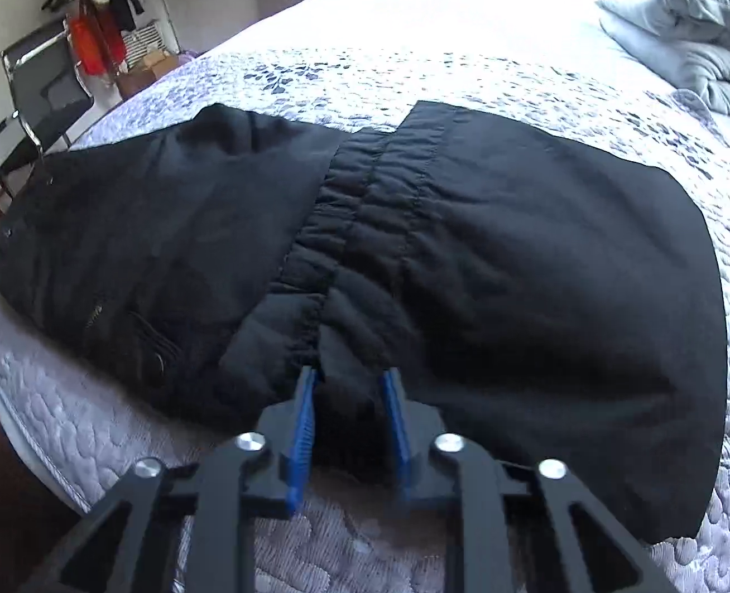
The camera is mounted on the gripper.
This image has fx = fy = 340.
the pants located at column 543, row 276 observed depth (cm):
12.2
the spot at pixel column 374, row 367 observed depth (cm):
12.5
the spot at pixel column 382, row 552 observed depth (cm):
12.1
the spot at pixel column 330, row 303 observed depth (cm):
13.7
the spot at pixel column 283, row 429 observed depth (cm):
8.1
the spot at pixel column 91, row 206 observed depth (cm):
21.4
